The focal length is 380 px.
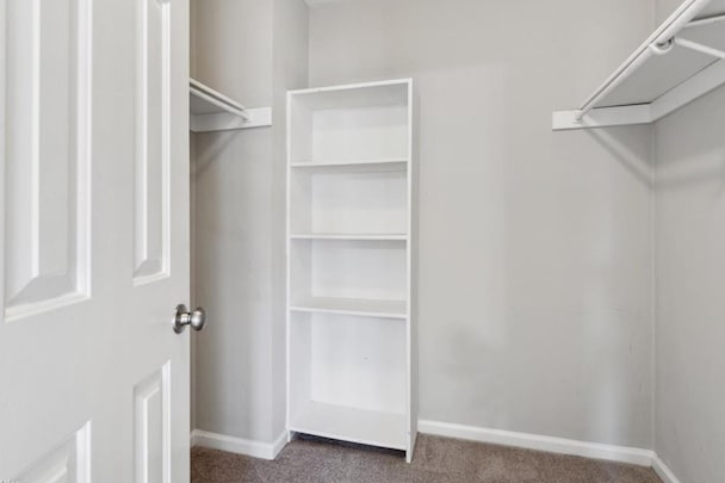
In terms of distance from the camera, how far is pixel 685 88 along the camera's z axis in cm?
147

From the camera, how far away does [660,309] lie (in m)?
1.75

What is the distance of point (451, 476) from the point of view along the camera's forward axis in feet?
5.71

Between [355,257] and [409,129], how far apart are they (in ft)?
2.52

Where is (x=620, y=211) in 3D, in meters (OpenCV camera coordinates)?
(1.23, -0.14, 1.82)

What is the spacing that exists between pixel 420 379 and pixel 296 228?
1069mm

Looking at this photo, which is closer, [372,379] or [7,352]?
[7,352]

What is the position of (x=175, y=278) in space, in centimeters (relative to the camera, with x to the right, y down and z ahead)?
(-44, 9, 89)

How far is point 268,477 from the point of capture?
1.74 meters

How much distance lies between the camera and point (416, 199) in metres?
2.00

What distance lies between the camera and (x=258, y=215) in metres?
1.87

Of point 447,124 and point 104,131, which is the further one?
point 447,124

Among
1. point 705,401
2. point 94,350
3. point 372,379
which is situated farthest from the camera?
point 372,379

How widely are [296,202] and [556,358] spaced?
1556 millimetres

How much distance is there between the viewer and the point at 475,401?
202 centimetres

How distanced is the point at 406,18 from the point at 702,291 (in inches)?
73.8

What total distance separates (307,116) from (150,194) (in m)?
1.47

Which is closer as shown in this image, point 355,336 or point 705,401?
point 705,401

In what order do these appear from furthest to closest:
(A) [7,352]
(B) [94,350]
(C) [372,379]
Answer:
1. (C) [372,379]
2. (B) [94,350]
3. (A) [7,352]

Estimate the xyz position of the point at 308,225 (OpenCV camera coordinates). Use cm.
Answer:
(-31, -9, 219)

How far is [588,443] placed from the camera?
6.17ft

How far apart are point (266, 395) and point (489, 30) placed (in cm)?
217

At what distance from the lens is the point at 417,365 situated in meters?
2.08
